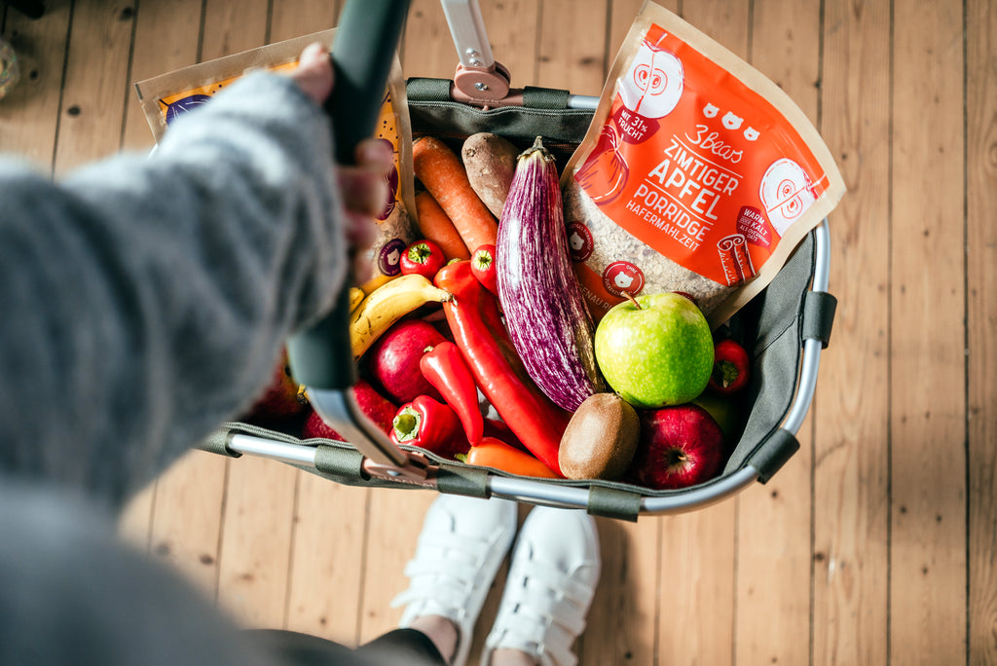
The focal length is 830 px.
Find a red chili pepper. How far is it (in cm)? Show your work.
Pixel: (499, 364)
Edge pixels: (446, 266), (559, 473)
Apparent size = √((559 - 446)² + (473 - 266)²) = 236 px
Physical size ≈ 16.5 cm
Distance = focal length · physical size / apparent size = 830 · 16.5 / 236 = 58.0 cm
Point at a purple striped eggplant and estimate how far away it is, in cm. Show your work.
Pixel: (543, 286)
Edge pixels: (522, 155), (570, 410)
Apparent size = √((570 - 522)² + (410 - 155)²) = 259 px
Physical size ≈ 17.4 cm
Distance = focal length · physical size / apparent size = 830 · 17.4 / 259 = 55.8 cm
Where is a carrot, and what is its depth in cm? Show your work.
Pixel: (454, 192)
Edge pixels: (420, 138), (489, 244)
Apparent size = √((489 - 420)² + (244 - 138)²) = 126 px
Physical size ≈ 9.3 cm
Distance = focal length · physical size / apparent size = 830 · 9.3 / 126 = 61.3 cm
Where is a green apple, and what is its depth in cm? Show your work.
Pixel: (655, 350)
Edge pixels: (595, 329), (712, 370)
Apparent size = √((712 - 595)² + (370 - 329)²) = 124 px
Physical size ≈ 7.8 cm
Distance = focal length · physical size / apparent size = 830 · 7.8 / 124 = 52.2 cm
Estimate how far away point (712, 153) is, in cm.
54.4
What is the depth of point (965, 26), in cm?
81.7
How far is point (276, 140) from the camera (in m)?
0.292
